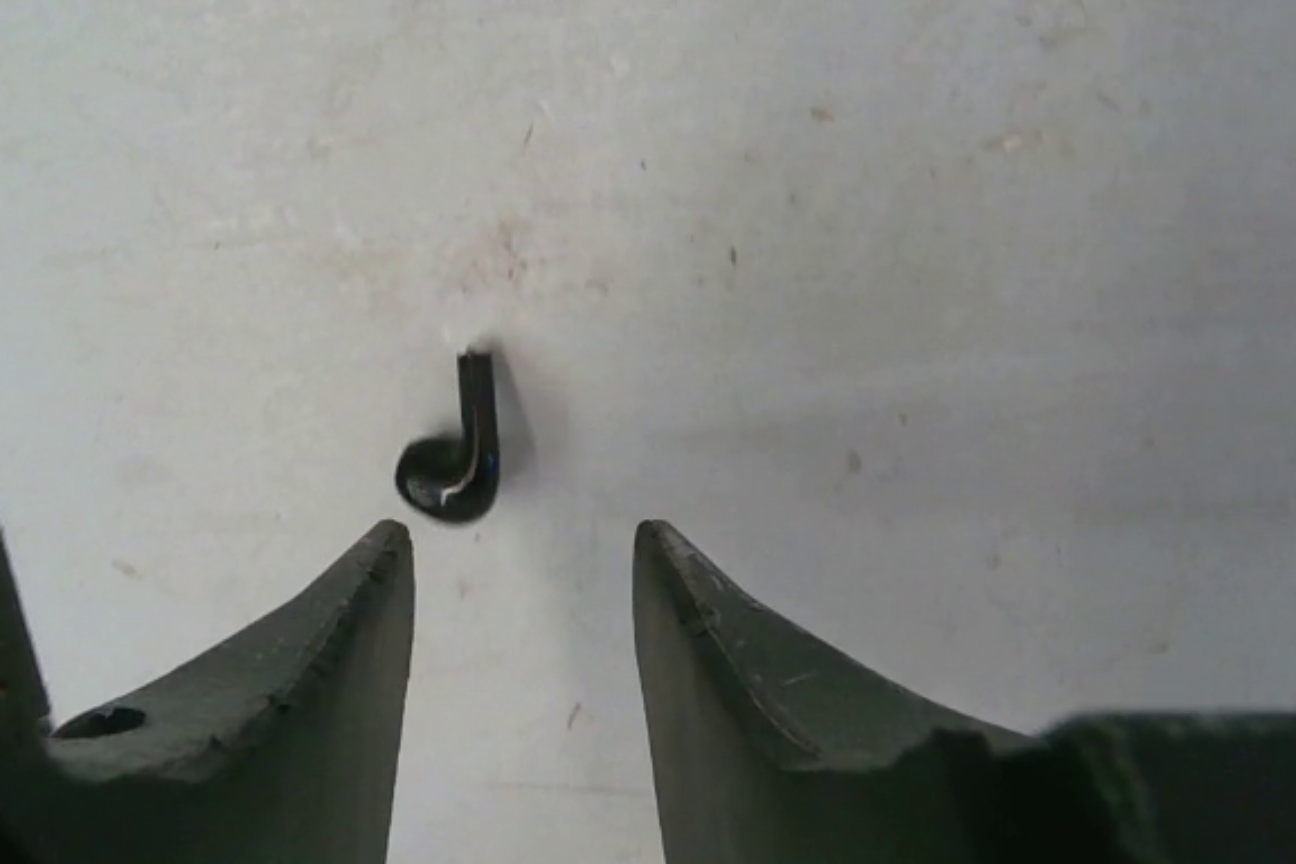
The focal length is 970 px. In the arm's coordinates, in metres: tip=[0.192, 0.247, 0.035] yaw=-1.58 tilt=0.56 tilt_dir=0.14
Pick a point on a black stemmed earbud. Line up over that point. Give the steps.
Black stemmed earbud: pixel (455, 462)
Going straight down, the gripper lands at: (536, 466)
Gap right in the picture ≈ -0.014 m
Gap up in the picture ≈ 0.003 m
Picture right, in the arm's axes = (cos(yaw), sin(yaw)) = (cos(-1.58), sin(-1.58)) = (-0.009, -1.000)
Picture up, in the arm's axes = (-sin(yaw), cos(yaw)) = (1.000, -0.009)
Move = gap right · picture right + gap up · picture up = -0.014 · (-0.009, -1.000) + 0.003 · (1.000, -0.009) = (0.003, 0.014) m
New position = tip + move = (0.192, 0.247) + (0.003, 0.014) = (0.195, 0.261) m
Length of the move = √(0.003² + 0.014²) = 0.014 m
Lined up before the move (within 0.02 m)? 0.014 < 0.02, so yes
